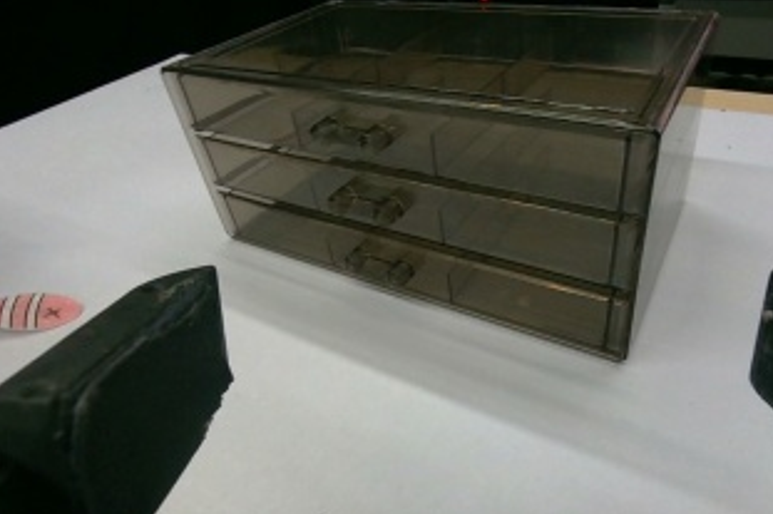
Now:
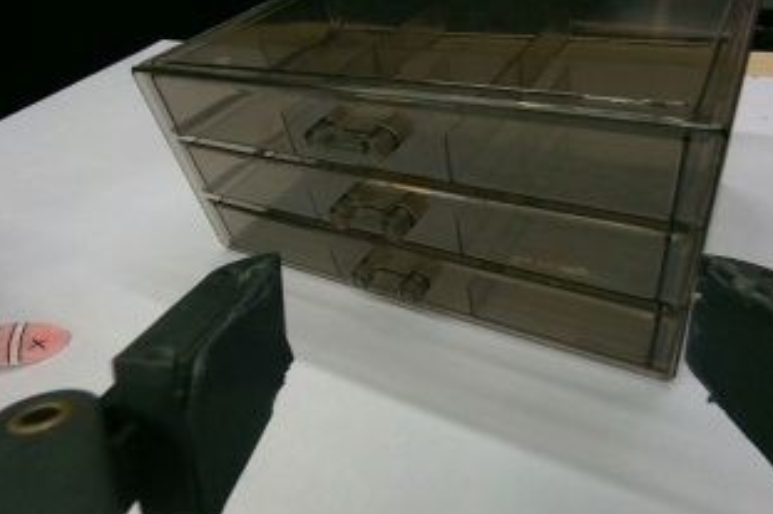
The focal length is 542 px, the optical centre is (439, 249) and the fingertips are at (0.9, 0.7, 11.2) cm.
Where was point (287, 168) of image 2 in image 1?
[295, 162]
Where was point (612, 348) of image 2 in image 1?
[573, 332]
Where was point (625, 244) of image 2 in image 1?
[582, 234]
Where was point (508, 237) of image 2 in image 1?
[485, 228]
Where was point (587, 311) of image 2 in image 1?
[551, 297]
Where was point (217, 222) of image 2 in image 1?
[225, 213]
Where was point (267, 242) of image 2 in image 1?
[268, 233]
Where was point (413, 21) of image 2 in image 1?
[413, 41]
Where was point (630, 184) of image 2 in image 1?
[585, 179]
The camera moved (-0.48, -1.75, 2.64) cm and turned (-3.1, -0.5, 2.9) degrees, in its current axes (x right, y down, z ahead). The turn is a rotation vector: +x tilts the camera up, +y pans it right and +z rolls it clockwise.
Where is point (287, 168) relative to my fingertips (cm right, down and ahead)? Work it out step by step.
Same point in image 1: (295, 162)
Lens distortion: small
With the camera's turn undone = (295, 162) rotated by (3.1, 0.5, -2.9) degrees = (294, 139)
Disparity in y = 139 - 168 = -29 px
Pixels from centre = 139 - 249 = -110 px
Depth = (focal length * move down - pixels from centre * move ahead) / disparity = (542 * (-1.75) - (-110) * 2.64) / (-29) = (-948.5 - (-290.4)) / (-29) = -658.1 / (-29) = 22.7 cm
Right of the camera = (x - centre x) * depth / focal length = (287 - 439) * 22.7 / 542 = -6.4 cm
Down from the camera = (y - centre y) * depth / focal length = (168 - 249) * 22.7 / 542 = -3.4 cm
Offset = (right, down, depth) - fingertips = (-6.4, -3.4, 22.7) - (0.9, 0.7, 11.2) = (-7.3, -4.1, 11.5) cm
If I closed now, would that point be between the fingertips? no
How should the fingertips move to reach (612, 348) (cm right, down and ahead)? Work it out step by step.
Same point in image 1: (573, 332)
Lens distortion: small
With the camera's turn undone = (573, 332) rotated by (3.1, 0.5, -2.9) degrees = (580, 295)
Disparity in y = 295 - 348 = -53 px
Pixels from centre = 295 - 249 = 46 px
Depth = (focal length * move down - pixels from centre * move ahead) / disparity = (542 * (-1.75) - 46 * 2.64) / (-53) = (-948.5 - 121.44) / (-53) = -1069.94 / (-53) = 20.2 cm
Right of the camera = (x - centre x) * depth / focal length = (612 - 439) * 20.2 / 542 = 6.4 cm
Down from the camera = (y - centre y) * depth / focal length = (348 - 249) * 20.2 / 542 = 3.7 cm
Offset = (right, down, depth) - fingertips = (6.4, 3.7, 20.2) - (0.9, 0.7, 11.2) = (5.5, 3.0, 9.0) cm
If I closed now, would that point be between the fingertips? no
